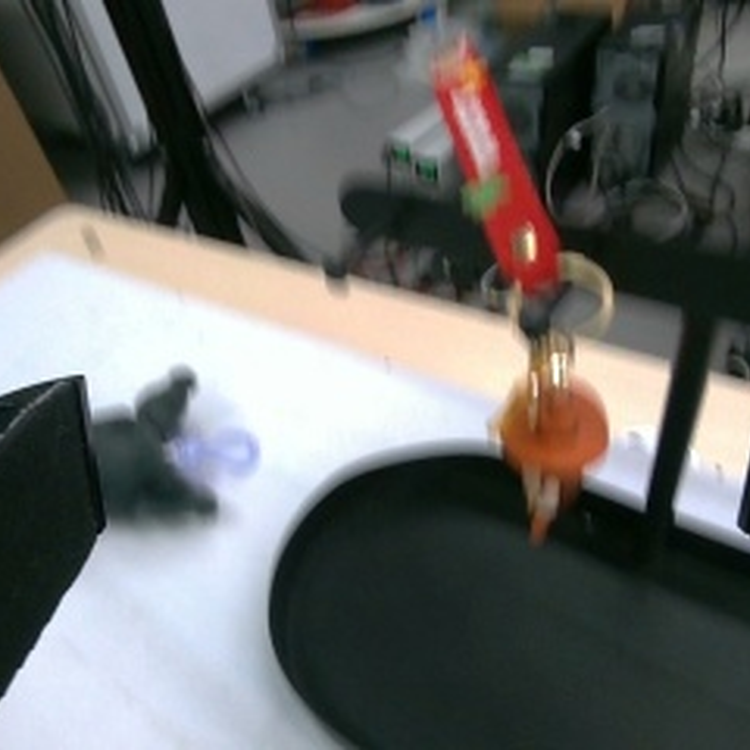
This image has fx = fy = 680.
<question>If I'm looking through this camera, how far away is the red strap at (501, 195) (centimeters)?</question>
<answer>19.6 cm</answer>
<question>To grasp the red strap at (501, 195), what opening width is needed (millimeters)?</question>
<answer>17 mm</answer>
